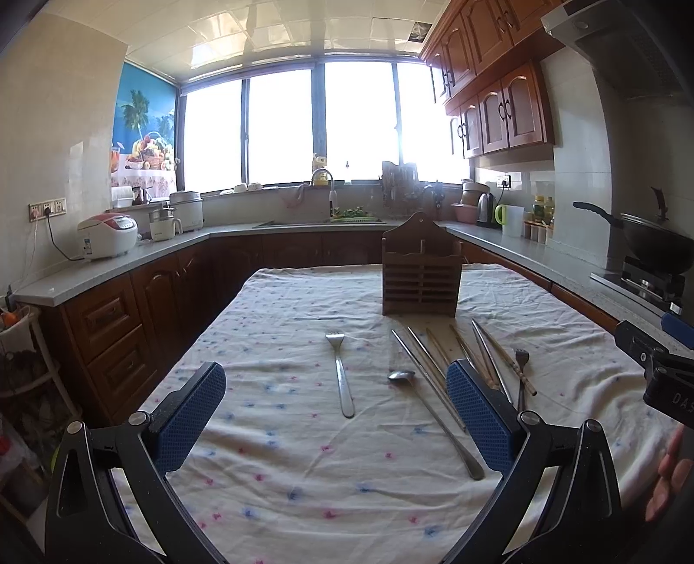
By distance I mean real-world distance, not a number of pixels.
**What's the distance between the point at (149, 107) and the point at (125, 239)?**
Approx. 1389 millimeters

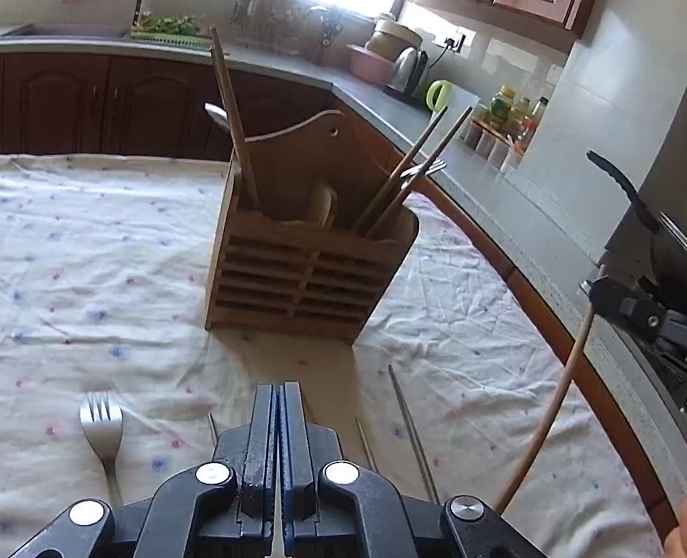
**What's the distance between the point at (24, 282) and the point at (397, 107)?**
Approx. 1258 millimeters

